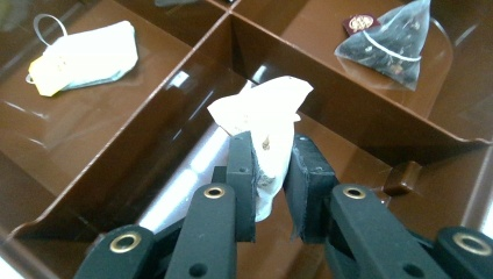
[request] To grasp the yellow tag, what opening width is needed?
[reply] roughly 2.2 cm
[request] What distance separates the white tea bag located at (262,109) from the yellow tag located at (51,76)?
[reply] Best guess: 14.3 cm.
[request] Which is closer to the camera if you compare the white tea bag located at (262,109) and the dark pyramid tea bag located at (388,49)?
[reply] I'd say the white tea bag.
